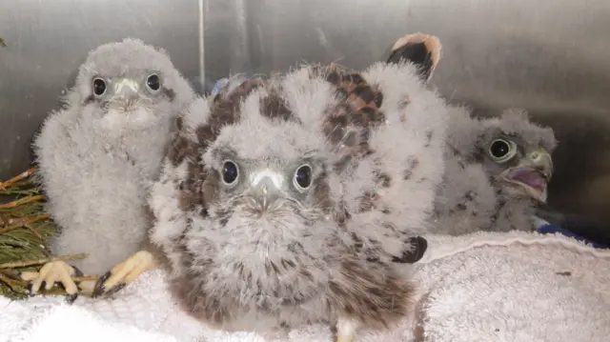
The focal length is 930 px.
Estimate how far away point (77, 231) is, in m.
0.576
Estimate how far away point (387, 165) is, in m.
0.498
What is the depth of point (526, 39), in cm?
64.3
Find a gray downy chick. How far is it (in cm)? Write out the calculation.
Position in the image: (108, 156)
Opposite edges: (68, 291), (142, 42)
Apparent size = √((142 - 68)² + (291 - 42)²) = 260 px
Real size ≈ 16.0 cm
Distance from the camera = focal length × real size / apparent size = 930 × 16.0 / 260 = 57.2 cm
